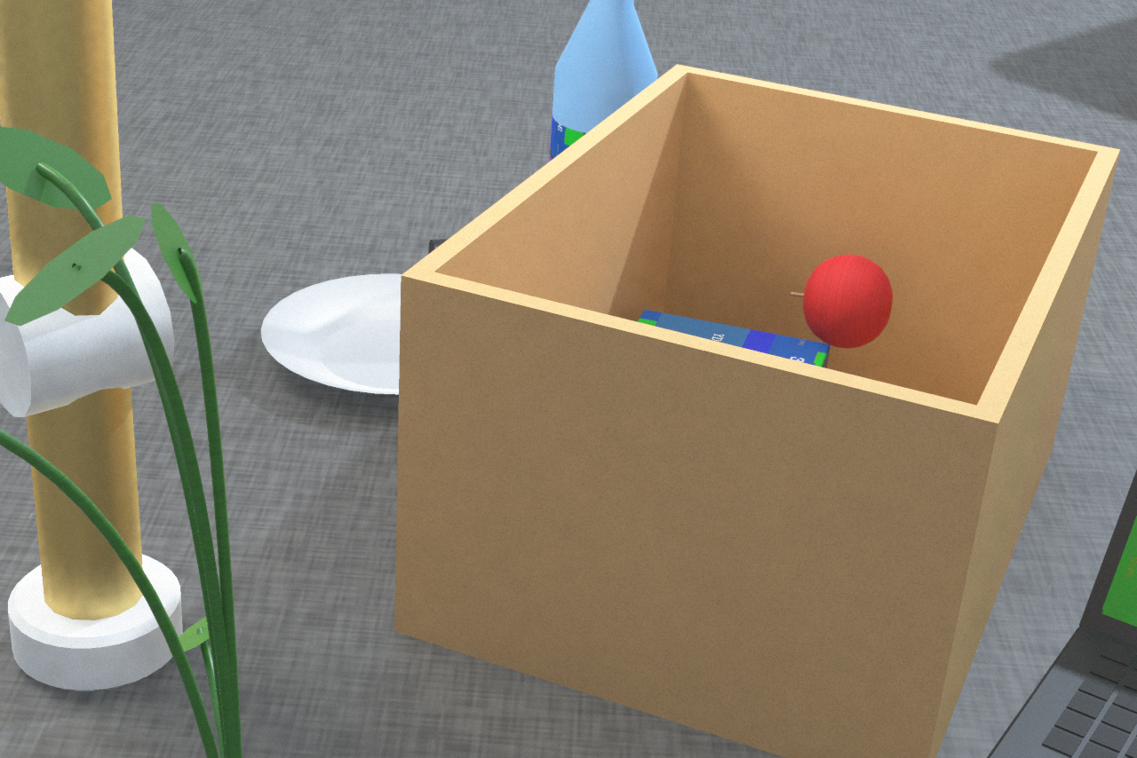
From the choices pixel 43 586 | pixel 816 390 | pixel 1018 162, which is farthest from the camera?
pixel 1018 162

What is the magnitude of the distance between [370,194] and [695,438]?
0.751 meters

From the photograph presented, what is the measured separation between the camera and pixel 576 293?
3.543 feet

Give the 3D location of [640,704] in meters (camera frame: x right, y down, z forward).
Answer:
(0.038, 0.173, 0.920)

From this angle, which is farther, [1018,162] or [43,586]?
[1018,162]

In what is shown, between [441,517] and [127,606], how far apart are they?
0.562 ft

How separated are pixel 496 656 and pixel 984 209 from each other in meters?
0.450

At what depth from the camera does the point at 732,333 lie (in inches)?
45.34

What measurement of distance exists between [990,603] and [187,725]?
0.457 m

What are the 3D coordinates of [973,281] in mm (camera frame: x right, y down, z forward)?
(271, -65, 1161)

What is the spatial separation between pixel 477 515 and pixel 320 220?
61.5cm

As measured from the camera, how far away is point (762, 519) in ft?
2.757

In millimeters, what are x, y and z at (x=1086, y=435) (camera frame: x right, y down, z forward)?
(365, 40, 1220)

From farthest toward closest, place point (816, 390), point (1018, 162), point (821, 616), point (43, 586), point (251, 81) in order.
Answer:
point (251, 81)
point (1018, 162)
point (43, 586)
point (821, 616)
point (816, 390)

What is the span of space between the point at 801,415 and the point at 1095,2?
1626mm

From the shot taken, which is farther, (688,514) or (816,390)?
(688,514)

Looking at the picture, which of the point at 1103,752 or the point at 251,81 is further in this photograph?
the point at 251,81

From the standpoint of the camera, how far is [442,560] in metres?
0.934

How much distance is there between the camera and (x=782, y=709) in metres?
0.884

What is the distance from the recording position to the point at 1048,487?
3.783 ft

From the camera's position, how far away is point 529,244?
3.233 ft

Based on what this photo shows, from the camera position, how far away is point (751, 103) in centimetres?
117.1

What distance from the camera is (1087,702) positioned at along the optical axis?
0.931m
